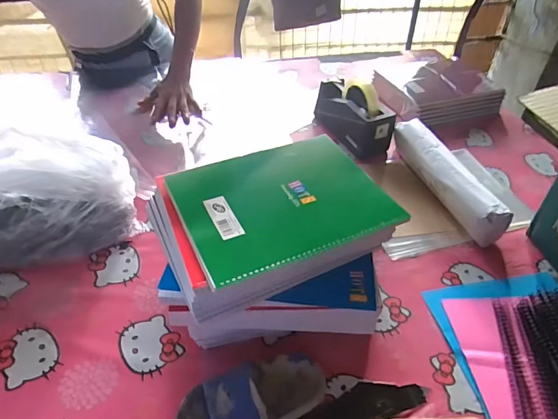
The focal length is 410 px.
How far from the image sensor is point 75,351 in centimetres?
54.0

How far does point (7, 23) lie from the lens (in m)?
2.114

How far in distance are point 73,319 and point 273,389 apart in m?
0.301

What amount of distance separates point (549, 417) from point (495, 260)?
0.834 feet

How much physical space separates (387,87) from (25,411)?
3.133ft

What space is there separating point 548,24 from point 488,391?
1.856m

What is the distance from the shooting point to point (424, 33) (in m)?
1.946

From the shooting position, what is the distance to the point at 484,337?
1.851 feet

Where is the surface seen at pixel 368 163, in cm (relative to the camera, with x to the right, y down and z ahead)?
(18.8, -9.8, 86.3)

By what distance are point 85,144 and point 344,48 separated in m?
1.542

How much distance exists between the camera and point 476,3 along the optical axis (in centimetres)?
187.8

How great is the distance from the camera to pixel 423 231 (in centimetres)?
73.7

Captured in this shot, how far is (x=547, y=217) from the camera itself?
65.0 cm

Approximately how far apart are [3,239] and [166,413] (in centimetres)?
38.0

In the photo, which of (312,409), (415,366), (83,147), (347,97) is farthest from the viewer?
(347,97)

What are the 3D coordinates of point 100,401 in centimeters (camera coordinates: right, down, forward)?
(-21.4, 23.0, 49.2)

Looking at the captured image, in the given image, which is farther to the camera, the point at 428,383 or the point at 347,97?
the point at 347,97

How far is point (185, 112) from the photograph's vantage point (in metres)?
0.988

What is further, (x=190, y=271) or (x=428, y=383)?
(x=428, y=383)

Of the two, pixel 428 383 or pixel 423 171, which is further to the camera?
pixel 423 171

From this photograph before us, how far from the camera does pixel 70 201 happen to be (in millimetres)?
655

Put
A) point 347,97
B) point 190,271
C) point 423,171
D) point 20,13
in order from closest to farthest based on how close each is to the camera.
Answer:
1. point 190,271
2. point 423,171
3. point 347,97
4. point 20,13

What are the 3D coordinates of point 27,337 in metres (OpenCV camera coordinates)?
(-0.339, 0.172, 0.553)
